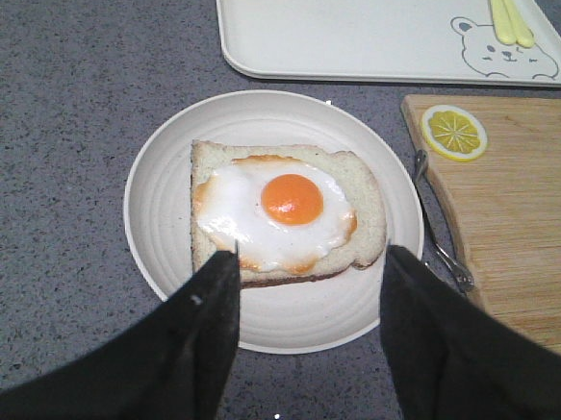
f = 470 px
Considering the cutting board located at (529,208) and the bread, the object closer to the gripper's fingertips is the bread.
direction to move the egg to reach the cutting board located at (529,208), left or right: right
